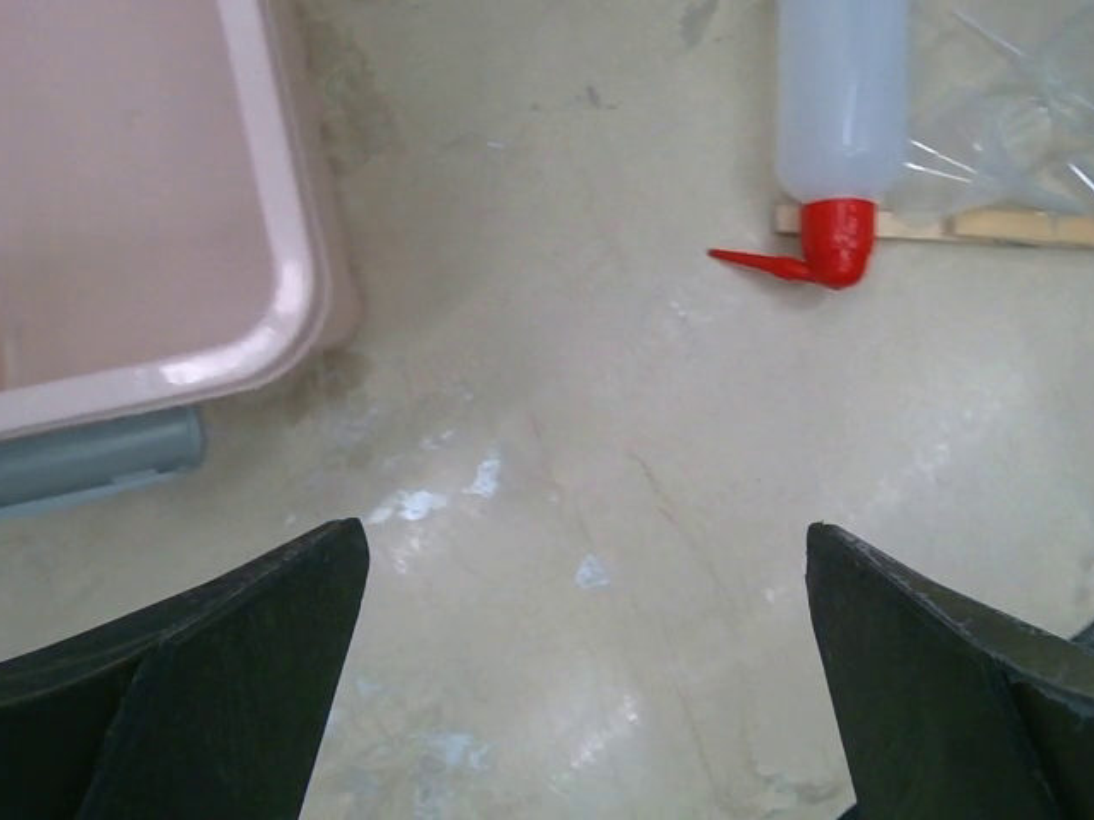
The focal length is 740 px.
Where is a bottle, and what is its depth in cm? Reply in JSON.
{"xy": [843, 35], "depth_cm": 31.6}
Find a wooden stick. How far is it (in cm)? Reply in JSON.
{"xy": [1029, 229], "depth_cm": 36.2}
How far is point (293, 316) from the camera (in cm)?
21.0
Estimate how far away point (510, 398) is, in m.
0.361
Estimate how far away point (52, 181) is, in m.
0.342
